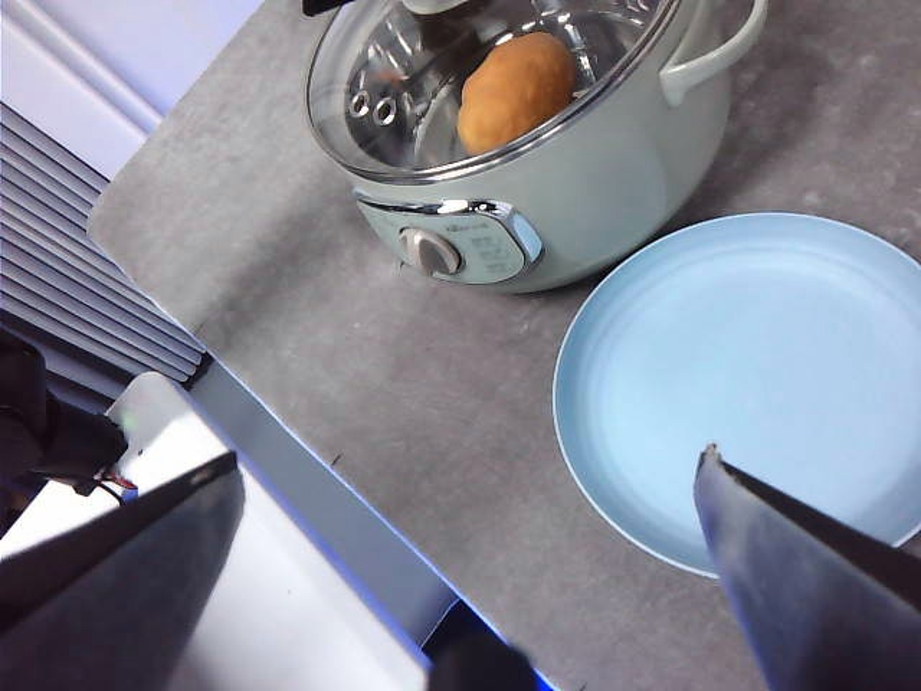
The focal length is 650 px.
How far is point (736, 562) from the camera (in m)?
0.12
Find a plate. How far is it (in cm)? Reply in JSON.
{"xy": [747, 382], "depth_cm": 35.2}
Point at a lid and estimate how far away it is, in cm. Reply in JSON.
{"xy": [430, 72], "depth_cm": 46.3}
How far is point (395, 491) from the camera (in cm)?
42.4
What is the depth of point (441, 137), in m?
0.47
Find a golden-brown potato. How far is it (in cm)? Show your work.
Location: (514, 89)
Edge pixels: (457, 124), (570, 52)
Span in pixels = √((570 - 457)² + (124 - 52)²) = 134 px
Real span ≈ 8.3 cm
Distance = focal length × real span / span in pixels = 650 × 8.3 / 134 = 40.3 cm
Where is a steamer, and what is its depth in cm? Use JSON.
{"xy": [576, 173], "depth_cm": 33.4}
